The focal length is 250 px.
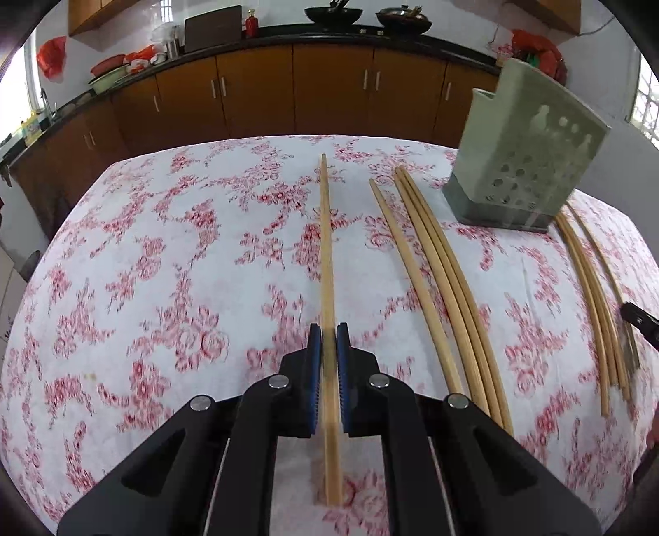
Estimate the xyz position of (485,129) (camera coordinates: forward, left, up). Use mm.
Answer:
(138, -113, 100)

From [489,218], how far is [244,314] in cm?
20.7

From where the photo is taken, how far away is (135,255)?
15.9cm

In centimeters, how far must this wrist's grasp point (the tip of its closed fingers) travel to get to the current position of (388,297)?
4.2

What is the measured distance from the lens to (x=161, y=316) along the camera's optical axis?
0.428 feet

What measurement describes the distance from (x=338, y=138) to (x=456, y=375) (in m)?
0.260

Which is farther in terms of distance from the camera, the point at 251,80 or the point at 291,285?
the point at 251,80

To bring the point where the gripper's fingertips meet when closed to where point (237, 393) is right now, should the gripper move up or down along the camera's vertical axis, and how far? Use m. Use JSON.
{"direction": "down", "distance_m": 0.027}

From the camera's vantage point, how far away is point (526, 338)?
12.7 centimetres

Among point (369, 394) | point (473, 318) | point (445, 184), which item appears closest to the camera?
point (369, 394)

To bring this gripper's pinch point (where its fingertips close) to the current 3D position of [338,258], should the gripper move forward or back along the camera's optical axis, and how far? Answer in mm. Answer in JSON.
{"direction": "forward", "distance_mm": 32}

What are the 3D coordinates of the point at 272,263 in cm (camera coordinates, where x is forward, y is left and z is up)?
(15.9, 3.6, 0.3)

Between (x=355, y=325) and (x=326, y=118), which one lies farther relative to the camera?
(x=326, y=118)

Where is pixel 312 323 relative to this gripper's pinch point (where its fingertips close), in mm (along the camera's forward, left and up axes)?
(4, 8, 5)

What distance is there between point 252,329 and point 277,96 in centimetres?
127.4

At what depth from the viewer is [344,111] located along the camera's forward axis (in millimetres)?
1111

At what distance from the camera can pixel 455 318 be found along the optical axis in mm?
134

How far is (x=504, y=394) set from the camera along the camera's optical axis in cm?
10.4

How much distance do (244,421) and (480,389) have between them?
0.389ft

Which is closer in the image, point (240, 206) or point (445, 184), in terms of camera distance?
point (240, 206)

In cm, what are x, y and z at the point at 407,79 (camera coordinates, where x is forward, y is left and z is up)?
(94.8, -38.8, 92.3)

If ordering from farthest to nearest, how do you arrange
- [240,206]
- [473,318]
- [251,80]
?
[251,80] > [240,206] > [473,318]

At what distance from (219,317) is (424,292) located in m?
0.122

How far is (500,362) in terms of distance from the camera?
119 millimetres

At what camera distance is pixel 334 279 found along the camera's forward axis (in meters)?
0.152

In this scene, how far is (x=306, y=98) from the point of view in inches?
41.36
